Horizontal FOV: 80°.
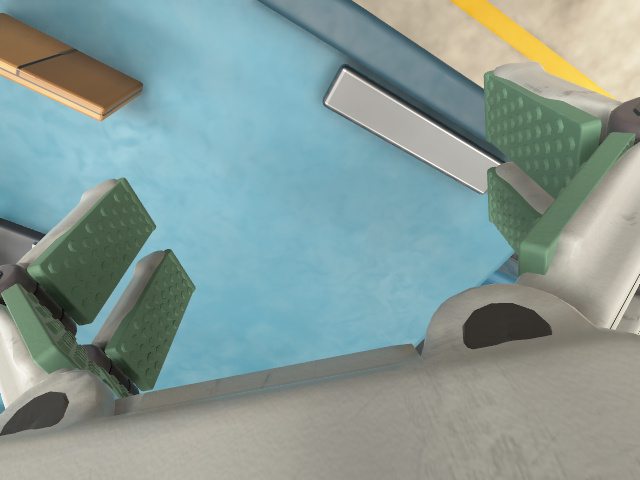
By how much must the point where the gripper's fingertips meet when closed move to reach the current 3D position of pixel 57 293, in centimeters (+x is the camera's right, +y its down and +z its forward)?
(-6.1, 2.7, -3.8)

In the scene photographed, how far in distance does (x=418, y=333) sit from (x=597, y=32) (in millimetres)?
1130

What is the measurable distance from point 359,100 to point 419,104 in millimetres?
69

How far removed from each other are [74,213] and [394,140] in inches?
13.74

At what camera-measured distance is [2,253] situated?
489mm

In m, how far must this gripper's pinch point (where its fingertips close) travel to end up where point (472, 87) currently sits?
0.310

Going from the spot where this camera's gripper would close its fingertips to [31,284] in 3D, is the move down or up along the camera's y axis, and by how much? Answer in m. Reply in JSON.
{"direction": "down", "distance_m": 0.024}

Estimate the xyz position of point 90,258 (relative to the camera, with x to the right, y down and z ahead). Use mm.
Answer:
(-61, 5, 101)

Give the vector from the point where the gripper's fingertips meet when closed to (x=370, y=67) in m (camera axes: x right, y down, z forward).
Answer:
(0.049, -0.147, 0.228)

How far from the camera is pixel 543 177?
86 mm

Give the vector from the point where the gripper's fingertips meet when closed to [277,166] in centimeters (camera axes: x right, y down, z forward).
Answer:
(-4.7, -7.1, 31.2)

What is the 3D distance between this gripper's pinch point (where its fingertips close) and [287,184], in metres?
0.332

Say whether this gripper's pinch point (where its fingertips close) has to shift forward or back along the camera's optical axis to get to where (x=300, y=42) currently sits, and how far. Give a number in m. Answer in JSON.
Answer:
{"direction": "forward", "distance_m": 0.239}

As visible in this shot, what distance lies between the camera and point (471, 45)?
1.137 metres

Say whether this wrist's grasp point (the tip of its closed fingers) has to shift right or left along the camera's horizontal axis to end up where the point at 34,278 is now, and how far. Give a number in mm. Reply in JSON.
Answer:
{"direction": "left", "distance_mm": 64}

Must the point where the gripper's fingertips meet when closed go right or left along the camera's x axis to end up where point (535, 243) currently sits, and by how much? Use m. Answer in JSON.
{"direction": "right", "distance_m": 0.029}

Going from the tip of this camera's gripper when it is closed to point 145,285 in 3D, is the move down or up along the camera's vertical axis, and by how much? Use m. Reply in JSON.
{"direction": "down", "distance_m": 0.029}

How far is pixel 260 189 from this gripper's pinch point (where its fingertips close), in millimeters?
340

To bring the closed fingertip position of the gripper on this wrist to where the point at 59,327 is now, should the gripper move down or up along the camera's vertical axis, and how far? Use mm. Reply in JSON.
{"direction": "down", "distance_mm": 32}

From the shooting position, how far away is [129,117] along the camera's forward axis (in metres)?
0.407
